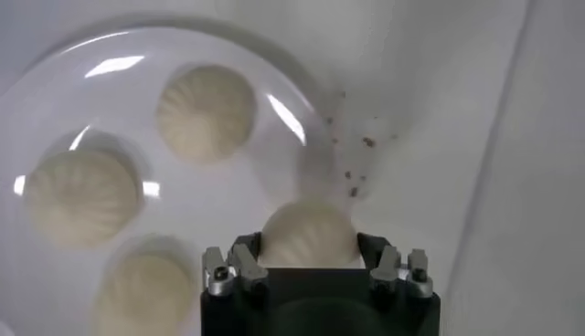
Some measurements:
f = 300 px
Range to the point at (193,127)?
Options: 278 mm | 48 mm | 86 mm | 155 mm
278 mm
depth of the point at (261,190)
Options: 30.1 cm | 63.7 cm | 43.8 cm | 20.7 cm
30.1 cm
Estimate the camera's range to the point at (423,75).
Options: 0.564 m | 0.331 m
0.331 m
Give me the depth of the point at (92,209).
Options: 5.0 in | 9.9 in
9.9 in
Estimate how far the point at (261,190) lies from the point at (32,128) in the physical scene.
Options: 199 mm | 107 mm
199 mm
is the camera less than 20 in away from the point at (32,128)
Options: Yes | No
Yes
